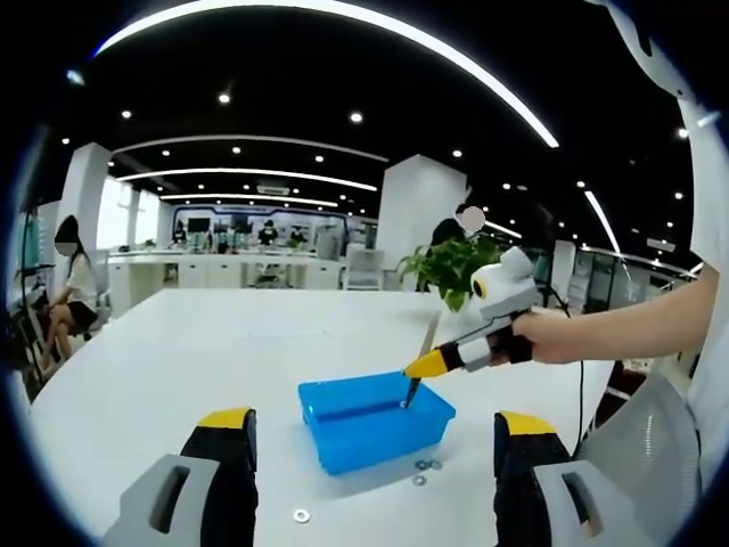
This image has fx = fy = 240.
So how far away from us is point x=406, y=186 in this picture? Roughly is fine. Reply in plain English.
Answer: It's roughly 3.4 m from the lens.
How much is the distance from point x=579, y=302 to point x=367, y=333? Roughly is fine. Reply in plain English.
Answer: They're about 5.7 m apart.
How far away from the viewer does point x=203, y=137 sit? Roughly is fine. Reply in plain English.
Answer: The camera is 2.4 m from point x=203, y=137.
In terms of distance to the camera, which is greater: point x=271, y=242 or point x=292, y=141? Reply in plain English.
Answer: That would be point x=271, y=242.
